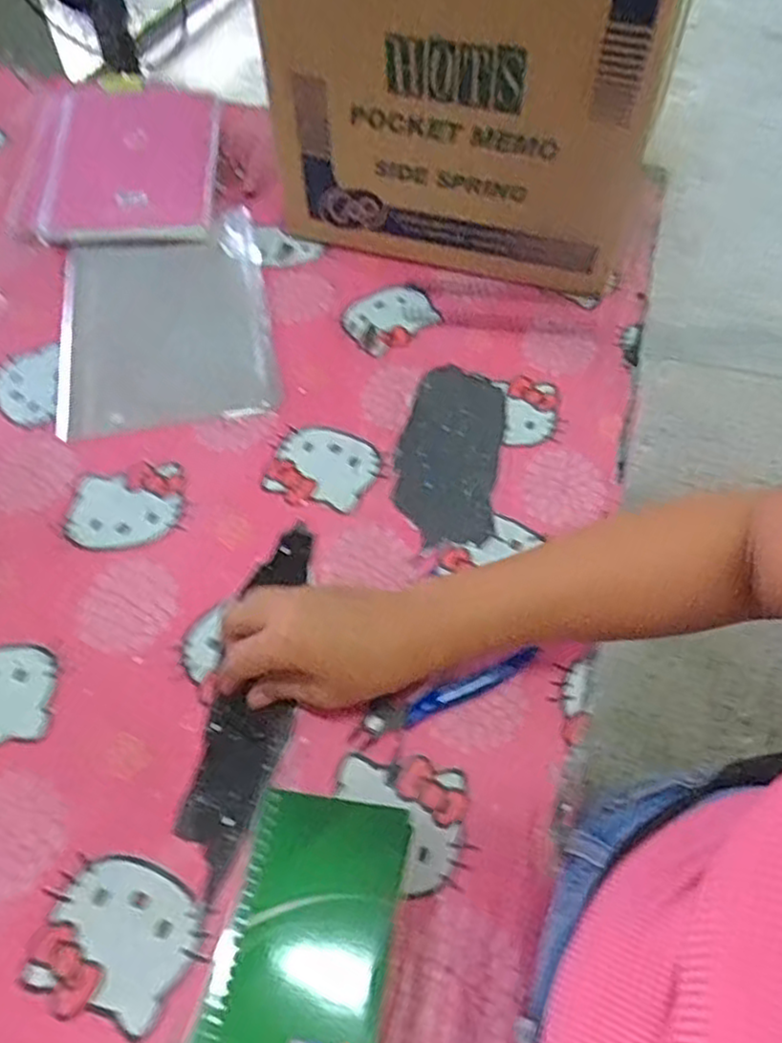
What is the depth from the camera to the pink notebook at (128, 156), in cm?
71.9
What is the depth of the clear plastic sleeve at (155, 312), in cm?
61.9
